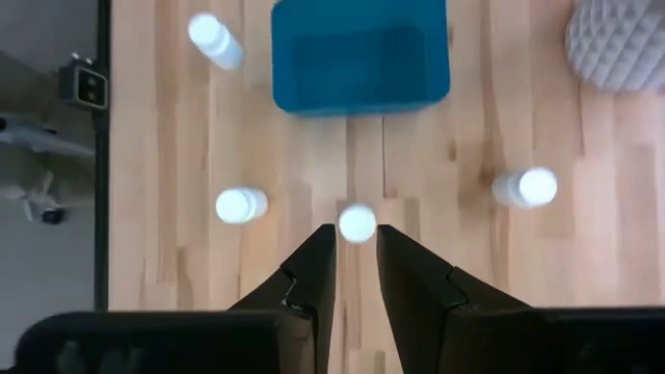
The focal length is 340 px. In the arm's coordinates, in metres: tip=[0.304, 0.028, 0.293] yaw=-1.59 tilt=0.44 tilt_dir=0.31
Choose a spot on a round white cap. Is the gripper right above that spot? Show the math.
Round white cap: pixel (356, 218)
Spot straight below the gripper: (378, 214)
Gap right in the picture ≈ -0.020 m
Gap up in the picture ≈ -0.001 m
Picture right, in the arm's axes = (cos(yaw), sin(yaw)) = (cos(-1.59), sin(-1.59)) = (-0.019, -1.000)
Picture up, in the arm's axes = (-sin(yaw), cos(yaw)) = (1.000, -0.019)
Move = gap right × picture right + gap up × picture up = -0.020 × (-0.019, -1.000) + (-0.001) × (1.000, -0.019) = (-0.001, 0.020) m
New position = tip + move = (0.304, 0.028) + (-0.001, 0.020) = (0.303, 0.048) m
Length of the move = √((-0.001)² + 0.020²) = 0.02002 m
Lined up (within 0.02 m)? 0.02002 ≥ 0.02, so no
